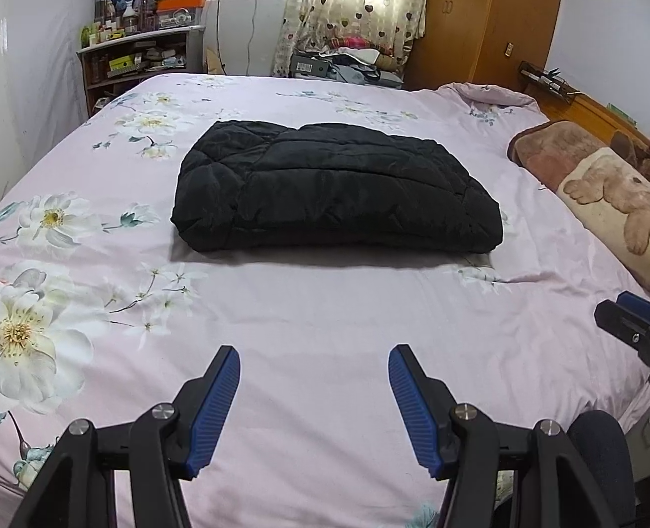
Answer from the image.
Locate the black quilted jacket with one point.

<332, 188>

